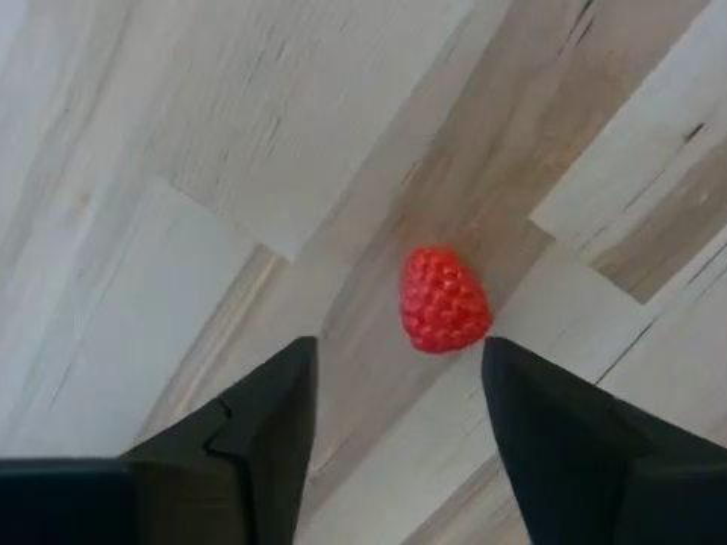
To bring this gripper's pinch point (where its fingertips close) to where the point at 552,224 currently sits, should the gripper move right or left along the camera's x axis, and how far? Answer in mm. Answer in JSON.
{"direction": "right", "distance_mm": 39}

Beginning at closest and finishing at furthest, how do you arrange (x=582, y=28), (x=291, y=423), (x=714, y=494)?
(x=714, y=494)
(x=291, y=423)
(x=582, y=28)

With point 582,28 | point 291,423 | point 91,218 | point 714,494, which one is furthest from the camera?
point 91,218

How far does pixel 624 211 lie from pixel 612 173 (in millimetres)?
11

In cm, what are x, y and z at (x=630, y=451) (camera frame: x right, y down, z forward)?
(3.3, 2.2, 6.0)

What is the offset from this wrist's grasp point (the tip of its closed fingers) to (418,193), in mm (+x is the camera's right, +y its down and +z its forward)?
(4, -41, 19)

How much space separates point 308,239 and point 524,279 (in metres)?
0.061

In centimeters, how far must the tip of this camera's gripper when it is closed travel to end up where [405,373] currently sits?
3.9

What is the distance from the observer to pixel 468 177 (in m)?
0.126

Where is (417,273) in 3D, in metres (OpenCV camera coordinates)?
(0.014, 0.000, 0.126)

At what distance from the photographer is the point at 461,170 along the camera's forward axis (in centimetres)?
12.5

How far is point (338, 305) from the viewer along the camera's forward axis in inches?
5.50

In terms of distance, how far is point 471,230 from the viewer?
0.430 feet

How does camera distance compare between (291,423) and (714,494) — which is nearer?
(714,494)

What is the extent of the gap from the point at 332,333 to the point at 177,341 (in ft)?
0.152

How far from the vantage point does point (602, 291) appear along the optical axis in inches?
5.34

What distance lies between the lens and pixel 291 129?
12.3 cm

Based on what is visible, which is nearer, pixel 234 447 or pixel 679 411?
pixel 234 447

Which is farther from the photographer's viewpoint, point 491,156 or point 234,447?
point 491,156

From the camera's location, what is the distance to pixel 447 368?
0.479 feet

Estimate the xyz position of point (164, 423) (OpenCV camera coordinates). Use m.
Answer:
(-0.064, 0.048, 0.157)

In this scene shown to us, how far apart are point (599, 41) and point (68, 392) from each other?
7.04 inches

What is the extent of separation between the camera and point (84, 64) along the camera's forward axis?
0.119 m

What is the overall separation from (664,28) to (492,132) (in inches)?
1.74

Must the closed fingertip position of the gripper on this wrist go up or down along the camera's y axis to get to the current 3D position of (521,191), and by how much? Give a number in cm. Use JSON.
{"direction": "up", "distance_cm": 4.1}

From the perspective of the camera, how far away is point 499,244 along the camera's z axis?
0.433 feet

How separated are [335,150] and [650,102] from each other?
78 millimetres
